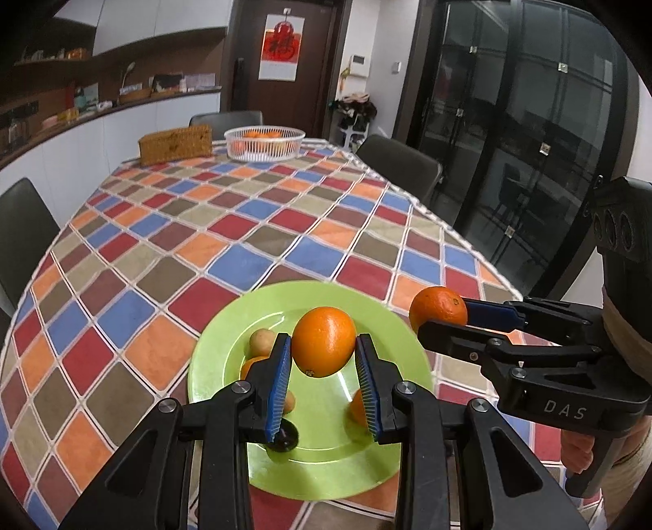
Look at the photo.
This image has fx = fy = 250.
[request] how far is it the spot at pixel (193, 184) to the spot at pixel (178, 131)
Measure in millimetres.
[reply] 310
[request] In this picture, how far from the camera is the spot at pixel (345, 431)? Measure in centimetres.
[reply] 17.9
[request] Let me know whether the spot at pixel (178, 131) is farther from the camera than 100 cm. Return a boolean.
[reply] false
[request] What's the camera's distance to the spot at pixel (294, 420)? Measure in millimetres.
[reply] 181
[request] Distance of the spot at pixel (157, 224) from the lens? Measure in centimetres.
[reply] 37.2
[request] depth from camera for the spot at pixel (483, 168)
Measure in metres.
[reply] 1.103
